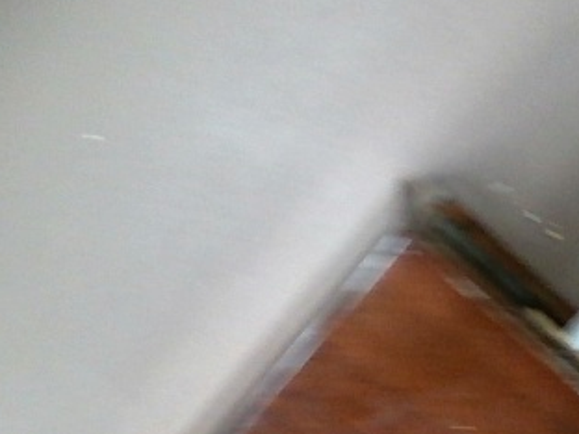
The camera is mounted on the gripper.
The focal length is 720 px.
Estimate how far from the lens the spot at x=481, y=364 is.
24.0 cm
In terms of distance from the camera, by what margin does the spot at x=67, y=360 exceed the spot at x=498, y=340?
25.3 cm
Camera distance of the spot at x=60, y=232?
48.0 cm
